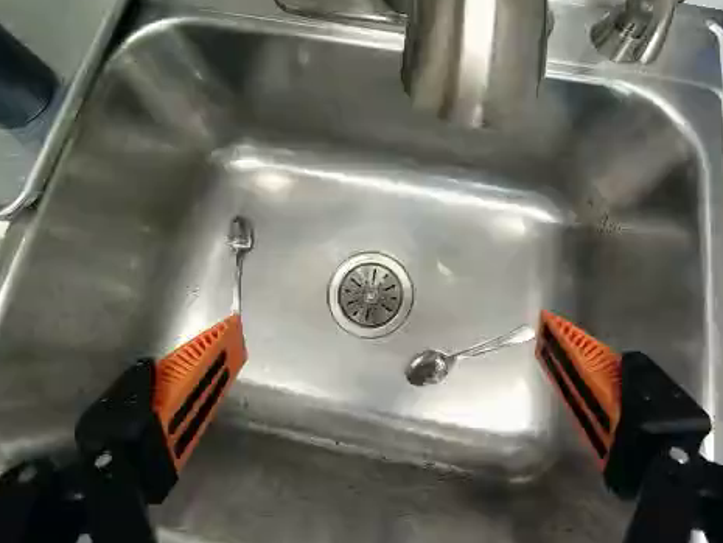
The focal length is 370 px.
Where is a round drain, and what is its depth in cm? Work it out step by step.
Location: (370, 293)
Edge pixels: (328, 294), (412, 294)
Apparent size = 412 - 328 = 84 px
True size ≈ 11.2 cm
Distance from the camera = focal length * true size / apparent size = 370 * 11.2 / 84 = 49.3 cm
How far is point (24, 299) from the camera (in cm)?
30.0
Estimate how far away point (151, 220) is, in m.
0.415
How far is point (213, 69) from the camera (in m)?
0.397
